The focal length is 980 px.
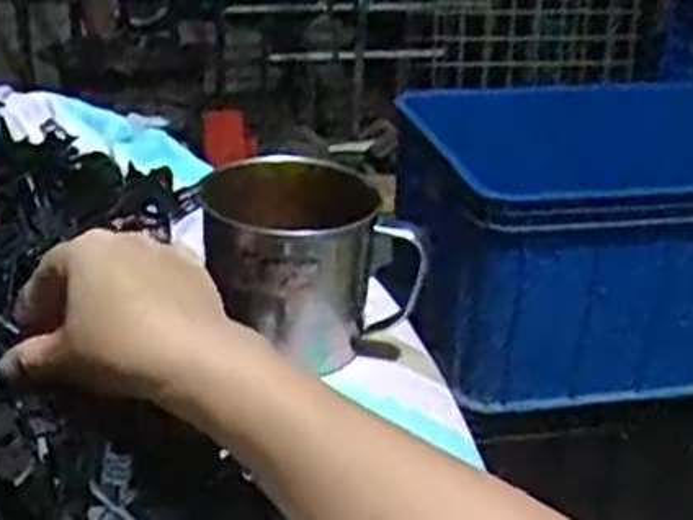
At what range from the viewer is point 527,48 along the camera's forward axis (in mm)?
2766

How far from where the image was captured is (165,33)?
286.1 cm

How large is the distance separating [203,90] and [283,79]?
0.927 feet

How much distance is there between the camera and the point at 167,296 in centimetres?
39.3

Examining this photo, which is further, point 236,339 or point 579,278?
point 579,278

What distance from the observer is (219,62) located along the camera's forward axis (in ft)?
9.161

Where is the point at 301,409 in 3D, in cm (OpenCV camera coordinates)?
(-1.6, 5.5, 35.8)

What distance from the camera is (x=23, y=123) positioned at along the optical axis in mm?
793

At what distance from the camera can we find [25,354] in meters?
0.429

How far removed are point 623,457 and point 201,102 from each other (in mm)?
1705

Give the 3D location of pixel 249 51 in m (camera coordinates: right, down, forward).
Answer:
(-0.272, -0.582, 2.725)

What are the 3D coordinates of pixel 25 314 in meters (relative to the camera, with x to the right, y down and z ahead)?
(-0.151, 0.026, 0.454)

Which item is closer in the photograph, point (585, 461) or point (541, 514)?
point (541, 514)

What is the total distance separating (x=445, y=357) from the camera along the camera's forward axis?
1.662m

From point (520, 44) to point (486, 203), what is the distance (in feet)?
5.171

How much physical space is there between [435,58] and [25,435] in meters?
2.521

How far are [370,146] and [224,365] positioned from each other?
248.8 cm

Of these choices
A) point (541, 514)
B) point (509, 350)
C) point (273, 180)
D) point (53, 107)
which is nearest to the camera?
point (541, 514)

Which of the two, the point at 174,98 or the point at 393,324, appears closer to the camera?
the point at 393,324

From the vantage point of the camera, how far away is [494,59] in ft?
9.214

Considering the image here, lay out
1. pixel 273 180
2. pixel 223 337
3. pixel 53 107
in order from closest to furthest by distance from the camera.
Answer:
1. pixel 223 337
2. pixel 273 180
3. pixel 53 107

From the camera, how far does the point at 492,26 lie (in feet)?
8.819

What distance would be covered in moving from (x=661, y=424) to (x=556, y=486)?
0.248 metres
